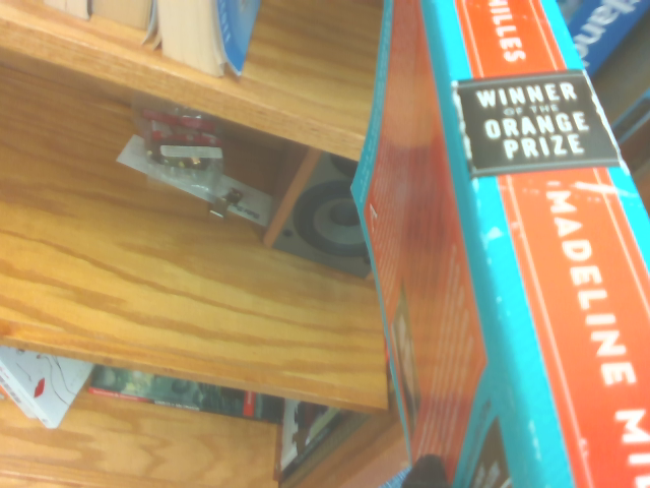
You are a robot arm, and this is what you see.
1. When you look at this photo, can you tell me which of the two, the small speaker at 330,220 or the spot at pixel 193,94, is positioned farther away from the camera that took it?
the small speaker at 330,220
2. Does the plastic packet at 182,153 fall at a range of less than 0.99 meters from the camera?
yep
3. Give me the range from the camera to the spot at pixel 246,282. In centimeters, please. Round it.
68 centimeters
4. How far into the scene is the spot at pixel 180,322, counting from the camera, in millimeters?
619 millimeters
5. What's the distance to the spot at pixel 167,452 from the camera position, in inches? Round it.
34 inches
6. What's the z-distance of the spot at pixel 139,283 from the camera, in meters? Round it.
0.63 meters
